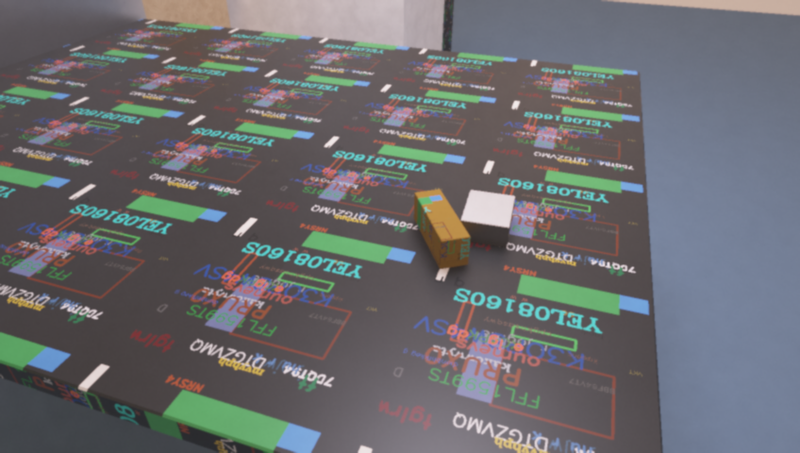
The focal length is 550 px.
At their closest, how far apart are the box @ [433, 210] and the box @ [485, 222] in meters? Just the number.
0.007
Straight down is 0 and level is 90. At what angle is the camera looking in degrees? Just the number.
56
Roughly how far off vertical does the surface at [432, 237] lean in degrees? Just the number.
1
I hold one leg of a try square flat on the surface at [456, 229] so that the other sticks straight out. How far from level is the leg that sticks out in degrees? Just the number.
90
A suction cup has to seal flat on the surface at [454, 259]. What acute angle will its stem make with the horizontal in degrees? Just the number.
0
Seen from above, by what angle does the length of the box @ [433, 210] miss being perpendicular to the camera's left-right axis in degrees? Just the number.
15
